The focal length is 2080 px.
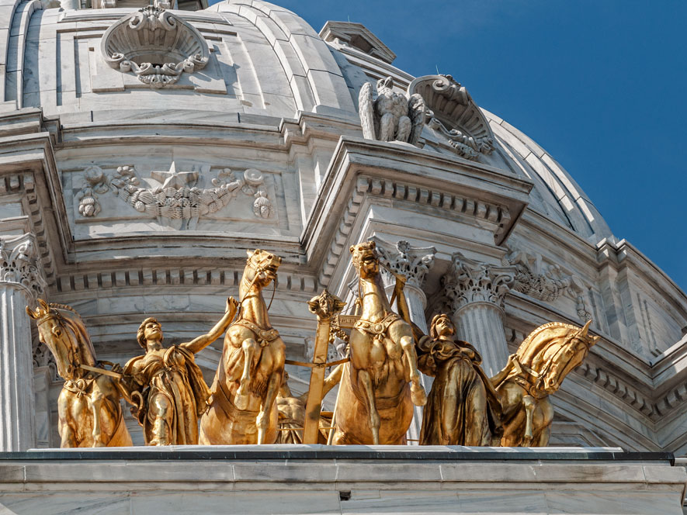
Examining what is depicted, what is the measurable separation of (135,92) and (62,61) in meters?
2.32

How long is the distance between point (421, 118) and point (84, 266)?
21.0 feet

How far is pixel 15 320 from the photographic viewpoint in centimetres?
3038

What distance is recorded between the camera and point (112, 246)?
36.4m

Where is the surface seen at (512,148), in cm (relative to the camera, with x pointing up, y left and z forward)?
(259, -402, 4952)

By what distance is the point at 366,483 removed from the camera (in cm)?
2083

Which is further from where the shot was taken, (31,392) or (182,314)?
(182,314)

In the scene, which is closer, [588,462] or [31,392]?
[588,462]

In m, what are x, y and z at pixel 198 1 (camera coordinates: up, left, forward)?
(6.86, 3.89, 55.79)

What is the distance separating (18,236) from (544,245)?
14.2m

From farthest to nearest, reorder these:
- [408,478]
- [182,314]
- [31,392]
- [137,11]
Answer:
[137,11] > [182,314] > [31,392] > [408,478]

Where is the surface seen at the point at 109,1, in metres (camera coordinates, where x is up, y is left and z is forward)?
(6.45, 5.87, 52.31)

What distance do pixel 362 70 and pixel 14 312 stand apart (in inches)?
674

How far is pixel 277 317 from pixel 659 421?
8.69 m

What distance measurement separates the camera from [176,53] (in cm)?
4279

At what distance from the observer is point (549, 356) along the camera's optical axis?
954 inches

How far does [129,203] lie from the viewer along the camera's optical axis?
3782 cm

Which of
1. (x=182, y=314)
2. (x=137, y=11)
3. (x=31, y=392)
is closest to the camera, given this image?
(x=31, y=392)

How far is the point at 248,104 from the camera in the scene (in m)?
41.4

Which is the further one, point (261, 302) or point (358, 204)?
point (358, 204)

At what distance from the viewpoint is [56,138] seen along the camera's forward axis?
38597 mm

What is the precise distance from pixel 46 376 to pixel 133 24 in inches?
482

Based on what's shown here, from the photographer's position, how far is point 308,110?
135ft
